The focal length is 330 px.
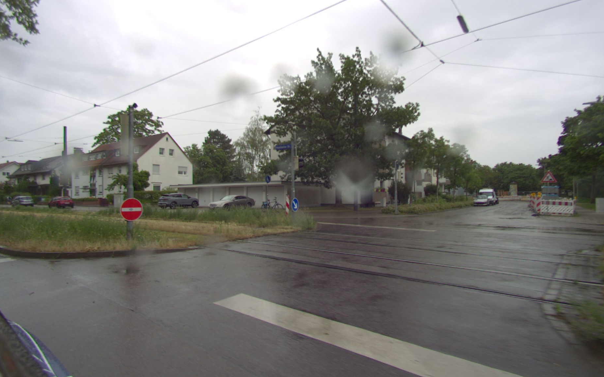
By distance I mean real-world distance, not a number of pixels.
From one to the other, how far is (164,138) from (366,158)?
3555 centimetres

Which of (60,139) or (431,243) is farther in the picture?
(60,139)

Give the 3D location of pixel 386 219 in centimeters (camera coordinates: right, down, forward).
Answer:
(644, 231, 2501)

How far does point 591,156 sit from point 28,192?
290 feet

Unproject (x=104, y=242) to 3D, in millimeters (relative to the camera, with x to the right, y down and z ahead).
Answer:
(-5198, 1376, 8593)

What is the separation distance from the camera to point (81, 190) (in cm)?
5342

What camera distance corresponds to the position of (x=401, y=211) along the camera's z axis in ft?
79.9

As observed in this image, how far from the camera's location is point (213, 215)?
57.7 feet

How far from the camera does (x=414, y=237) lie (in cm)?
1069

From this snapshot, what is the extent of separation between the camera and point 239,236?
11.2m

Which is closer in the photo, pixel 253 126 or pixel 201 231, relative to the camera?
pixel 201 231

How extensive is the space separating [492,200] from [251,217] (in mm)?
41553

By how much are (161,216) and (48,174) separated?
204 ft

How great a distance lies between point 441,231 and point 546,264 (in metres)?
15.6

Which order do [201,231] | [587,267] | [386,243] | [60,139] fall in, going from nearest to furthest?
[386,243] < [201,231] < [587,267] < [60,139]

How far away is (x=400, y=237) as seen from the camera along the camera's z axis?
10.7 meters

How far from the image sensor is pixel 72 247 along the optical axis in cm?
788

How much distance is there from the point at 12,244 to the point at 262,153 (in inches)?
1788

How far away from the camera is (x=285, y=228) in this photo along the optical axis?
13.7 meters

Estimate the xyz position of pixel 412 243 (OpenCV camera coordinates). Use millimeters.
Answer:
(3185, 1544, 9434)

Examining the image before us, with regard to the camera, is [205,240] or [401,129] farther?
[401,129]

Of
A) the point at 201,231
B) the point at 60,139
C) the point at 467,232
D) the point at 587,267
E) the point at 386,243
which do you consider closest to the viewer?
the point at 386,243

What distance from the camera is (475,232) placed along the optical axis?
39.2 ft
